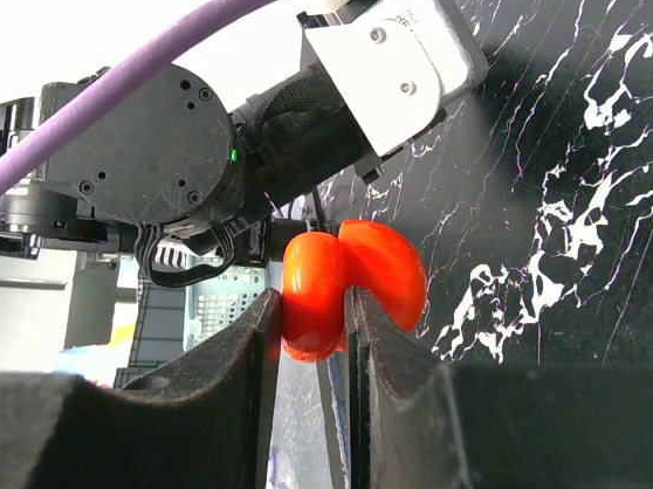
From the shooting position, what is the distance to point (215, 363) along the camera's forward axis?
3.27 inches

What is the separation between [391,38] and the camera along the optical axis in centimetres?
14.9

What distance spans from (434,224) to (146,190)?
0.721ft

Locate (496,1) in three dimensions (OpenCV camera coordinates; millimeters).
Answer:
(105, -149, 277)

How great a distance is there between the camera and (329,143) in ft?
0.75

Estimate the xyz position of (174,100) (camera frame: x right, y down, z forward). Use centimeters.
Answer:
(-5.0, -4.8, 15.4)

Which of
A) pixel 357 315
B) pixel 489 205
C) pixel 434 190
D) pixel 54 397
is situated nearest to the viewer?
pixel 54 397

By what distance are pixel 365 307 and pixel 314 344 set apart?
0.03m

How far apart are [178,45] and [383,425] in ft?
0.37

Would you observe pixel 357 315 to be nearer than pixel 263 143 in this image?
Yes

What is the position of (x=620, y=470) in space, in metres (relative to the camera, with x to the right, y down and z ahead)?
(0.019, 0.015, 0.029)

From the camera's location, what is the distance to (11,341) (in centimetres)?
295.1

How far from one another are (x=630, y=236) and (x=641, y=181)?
21mm

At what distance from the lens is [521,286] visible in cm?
23.2

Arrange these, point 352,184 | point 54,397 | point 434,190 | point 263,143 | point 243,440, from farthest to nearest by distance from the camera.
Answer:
point 352,184, point 434,190, point 263,143, point 243,440, point 54,397

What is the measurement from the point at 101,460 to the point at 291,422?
0.70m

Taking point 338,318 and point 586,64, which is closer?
point 338,318

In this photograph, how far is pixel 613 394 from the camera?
0.106 ft

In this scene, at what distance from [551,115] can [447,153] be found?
0.10 metres

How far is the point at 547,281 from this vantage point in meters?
0.21

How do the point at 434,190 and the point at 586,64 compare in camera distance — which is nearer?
the point at 586,64

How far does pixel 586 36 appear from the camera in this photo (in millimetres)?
205

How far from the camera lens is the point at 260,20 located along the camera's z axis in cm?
71.4
